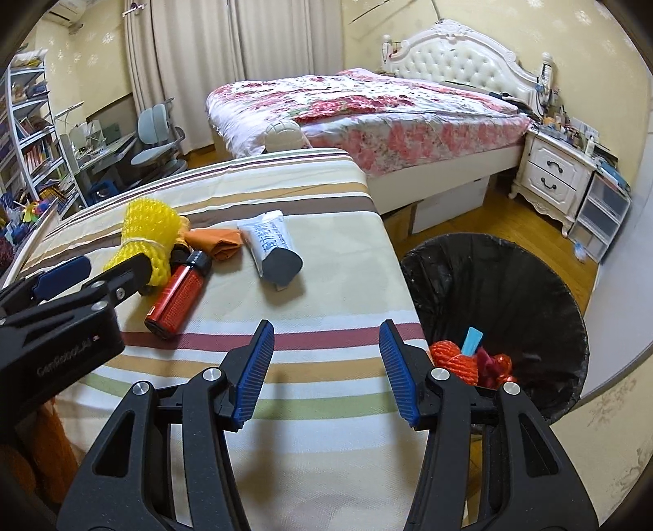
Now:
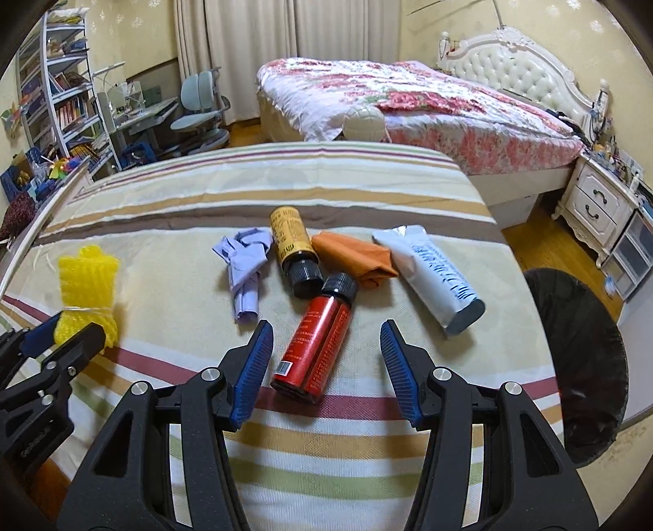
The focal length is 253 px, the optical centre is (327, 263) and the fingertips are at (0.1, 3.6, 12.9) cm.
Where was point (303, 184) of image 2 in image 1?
[203, 197]
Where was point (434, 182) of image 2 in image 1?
[313, 174]
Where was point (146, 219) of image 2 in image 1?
[99, 241]
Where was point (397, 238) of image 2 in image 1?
[252, 221]
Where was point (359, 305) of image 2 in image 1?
[214, 273]
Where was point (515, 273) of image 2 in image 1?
[372, 232]
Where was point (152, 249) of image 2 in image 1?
[101, 262]
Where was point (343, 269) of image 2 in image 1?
[201, 249]
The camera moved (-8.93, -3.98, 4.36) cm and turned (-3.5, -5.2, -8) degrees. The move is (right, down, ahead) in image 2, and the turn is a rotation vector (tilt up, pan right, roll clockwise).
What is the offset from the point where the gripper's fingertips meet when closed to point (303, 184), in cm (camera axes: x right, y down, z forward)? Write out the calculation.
In image 1: (203, 197)
Lens distortion: too large to triangulate
Depth ≈ 24.3 cm
Right of the camera ≈ -2.4 cm
Down from the camera ≈ -7.9 cm
Offset = (right, down, depth) - fingertips = (-2.4, -7.9, 24.3) - (0.1, 3.6, 12.9) = (-2.5, -11.5, 11.4) cm
Between the fingers? no
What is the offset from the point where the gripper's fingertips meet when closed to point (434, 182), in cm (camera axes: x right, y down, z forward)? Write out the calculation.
In image 1: (313, 174)
Lens distortion: too large to triangulate
Depth ≈ 24.9 cm
Right of the camera ≈ 11.7 cm
Down from the camera ≈ -8.9 cm
Offset = (right, down, depth) - fingertips = (11.7, -8.9, 24.9) - (0.1, 3.6, 12.9) = (11.6, -12.5, 12.0) cm
Between the fingers? no
